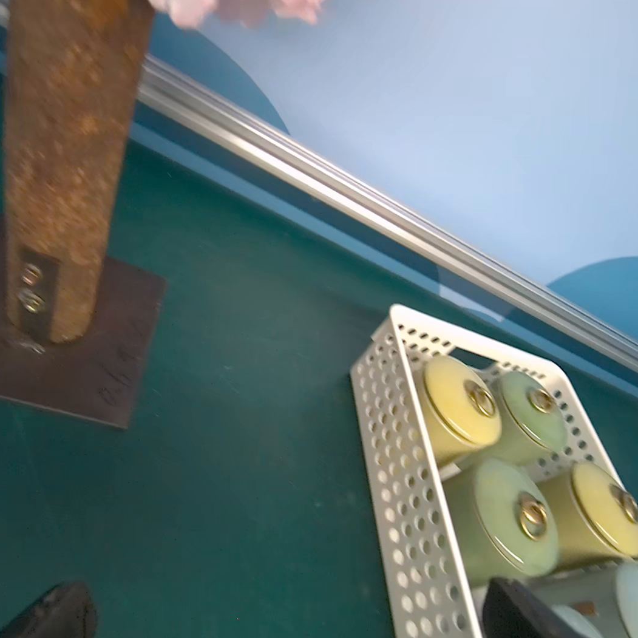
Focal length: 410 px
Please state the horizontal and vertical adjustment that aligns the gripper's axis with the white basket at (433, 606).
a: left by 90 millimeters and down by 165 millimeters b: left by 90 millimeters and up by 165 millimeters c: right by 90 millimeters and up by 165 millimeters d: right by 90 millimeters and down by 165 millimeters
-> d
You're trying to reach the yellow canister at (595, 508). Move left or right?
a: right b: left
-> a
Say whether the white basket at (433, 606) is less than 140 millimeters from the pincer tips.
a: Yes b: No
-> b
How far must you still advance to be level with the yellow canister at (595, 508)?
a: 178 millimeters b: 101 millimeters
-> a
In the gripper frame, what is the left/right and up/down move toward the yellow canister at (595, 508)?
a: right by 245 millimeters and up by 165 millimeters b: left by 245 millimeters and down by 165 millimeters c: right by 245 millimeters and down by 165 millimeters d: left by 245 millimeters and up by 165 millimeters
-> c
